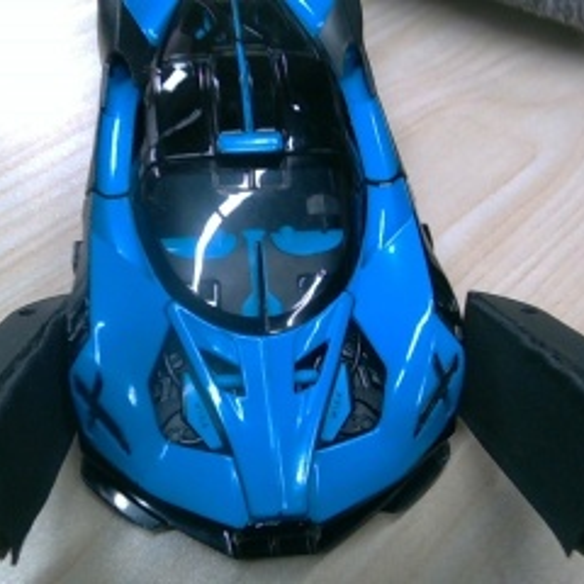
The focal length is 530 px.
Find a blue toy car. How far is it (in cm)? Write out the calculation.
Location: (266, 373)
Edge pixels: (76, 278), (444, 278)
Apparent span = 444 - 76 = 368 px
Actual span ≈ 5.8 cm
Distance from the camera = focal length · actual span / apparent span = 530 · 5.8 / 368 = 8.4 cm
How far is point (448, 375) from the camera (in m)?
0.079
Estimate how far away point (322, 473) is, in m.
0.073
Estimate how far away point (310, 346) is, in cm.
7.7
